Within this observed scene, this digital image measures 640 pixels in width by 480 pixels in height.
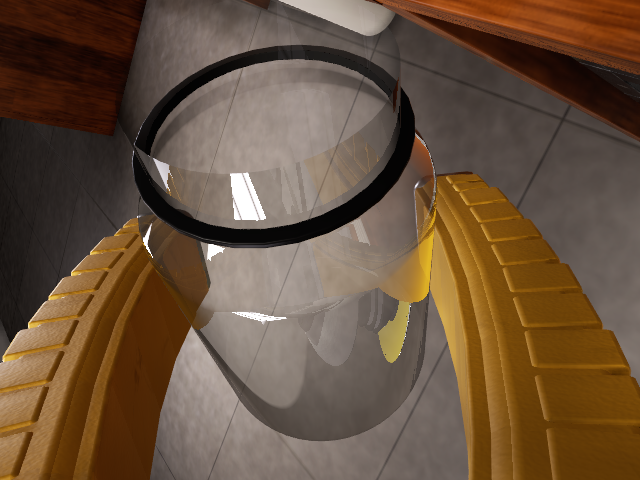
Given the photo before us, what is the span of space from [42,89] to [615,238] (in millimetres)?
2419

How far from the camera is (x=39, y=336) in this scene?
10.7cm

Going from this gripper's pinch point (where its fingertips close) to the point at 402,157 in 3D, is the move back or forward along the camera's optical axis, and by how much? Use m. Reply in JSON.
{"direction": "back", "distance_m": 0.064}

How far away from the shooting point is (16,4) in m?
2.274

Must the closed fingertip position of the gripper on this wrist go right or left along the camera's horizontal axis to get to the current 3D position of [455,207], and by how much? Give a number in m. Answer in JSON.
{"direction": "right", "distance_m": 0.038}

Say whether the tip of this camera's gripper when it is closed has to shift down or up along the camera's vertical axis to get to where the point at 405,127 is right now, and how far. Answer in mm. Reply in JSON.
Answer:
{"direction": "up", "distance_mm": 22}

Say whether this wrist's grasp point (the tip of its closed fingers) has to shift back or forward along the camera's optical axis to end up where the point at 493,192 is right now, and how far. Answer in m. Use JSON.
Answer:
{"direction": "back", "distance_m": 0.027}

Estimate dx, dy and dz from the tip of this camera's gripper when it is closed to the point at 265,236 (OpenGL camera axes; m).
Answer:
(-0.006, 0.000, 0.071)

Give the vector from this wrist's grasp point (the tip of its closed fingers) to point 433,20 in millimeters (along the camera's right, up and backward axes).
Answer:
(95, 175, -269)

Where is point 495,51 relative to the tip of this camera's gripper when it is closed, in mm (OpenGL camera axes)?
(166, 174, -336)

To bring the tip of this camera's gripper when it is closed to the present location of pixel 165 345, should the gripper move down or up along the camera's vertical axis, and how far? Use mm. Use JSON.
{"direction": "down", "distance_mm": 26}

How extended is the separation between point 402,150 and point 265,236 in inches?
1.25

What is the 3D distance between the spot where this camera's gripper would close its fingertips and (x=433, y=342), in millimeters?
1256

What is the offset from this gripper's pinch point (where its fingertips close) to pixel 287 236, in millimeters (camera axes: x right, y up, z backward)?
(-2, 0, 72)

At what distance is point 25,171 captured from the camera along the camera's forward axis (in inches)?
150.46

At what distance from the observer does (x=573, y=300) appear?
0.306 feet

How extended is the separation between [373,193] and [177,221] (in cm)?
3.7

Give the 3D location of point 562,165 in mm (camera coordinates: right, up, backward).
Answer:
(511, 157, -1152)

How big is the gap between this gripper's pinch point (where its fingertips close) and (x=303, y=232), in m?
0.072

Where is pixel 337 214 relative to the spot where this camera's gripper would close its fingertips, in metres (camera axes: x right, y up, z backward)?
(0.007, 0.004, 0.070)
